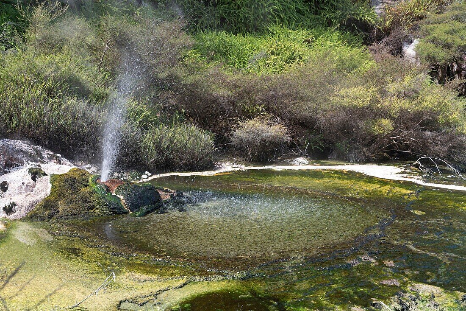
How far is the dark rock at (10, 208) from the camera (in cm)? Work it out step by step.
Edge pixels: (3, 211), (16, 204)
Actual size ~ 19.9 cm
Size in the image = sqrt((16 - 3)**2 + (211 - 204)**2) = 15 px
Focal length ~ 420 px
Depth = focal length * actual size / size in the image = 420 * 19.9 / 15 = 557.2 cm
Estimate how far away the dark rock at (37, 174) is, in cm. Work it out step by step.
Edge pixels: (31, 179), (44, 171)
Actual size ~ 22.9 cm
Size in the image = sqrt((44 - 31)**2 + (179 - 171)**2) = 15 px
Depth = focal length * actual size / size in the image = 420 * 22.9 / 15 = 641.2 cm
